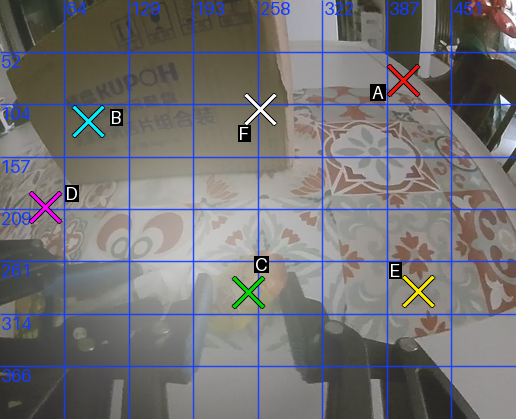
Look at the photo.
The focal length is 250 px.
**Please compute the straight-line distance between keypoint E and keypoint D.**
345 mm

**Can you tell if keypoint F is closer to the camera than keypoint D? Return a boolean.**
true

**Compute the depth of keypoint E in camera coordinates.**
112 mm

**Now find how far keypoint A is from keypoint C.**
352 mm

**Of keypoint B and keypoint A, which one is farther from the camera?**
keypoint A

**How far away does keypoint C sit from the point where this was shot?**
110 mm

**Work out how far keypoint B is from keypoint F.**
133 mm

